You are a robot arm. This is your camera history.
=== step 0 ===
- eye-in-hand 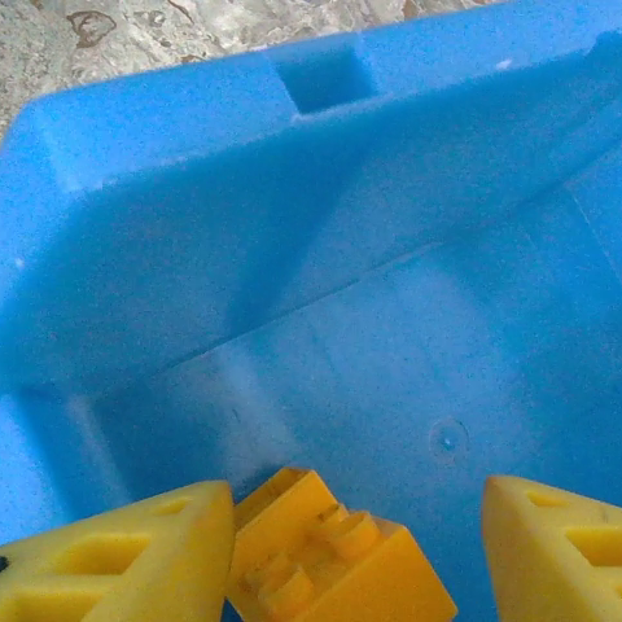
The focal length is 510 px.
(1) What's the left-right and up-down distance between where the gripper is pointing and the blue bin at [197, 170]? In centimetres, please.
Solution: 2 cm left, then 6 cm up
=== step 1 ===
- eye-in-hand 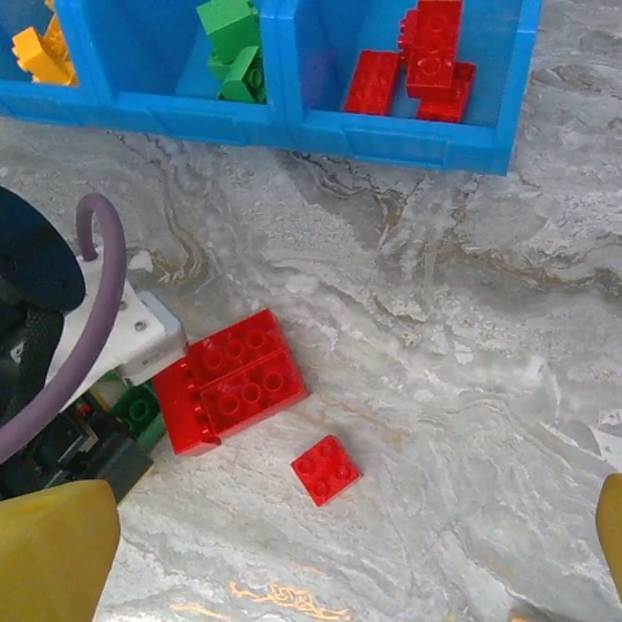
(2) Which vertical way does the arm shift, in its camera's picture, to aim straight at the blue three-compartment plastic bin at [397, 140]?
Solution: up
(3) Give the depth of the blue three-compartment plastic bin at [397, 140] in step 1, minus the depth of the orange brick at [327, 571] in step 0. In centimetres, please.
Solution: 24 cm
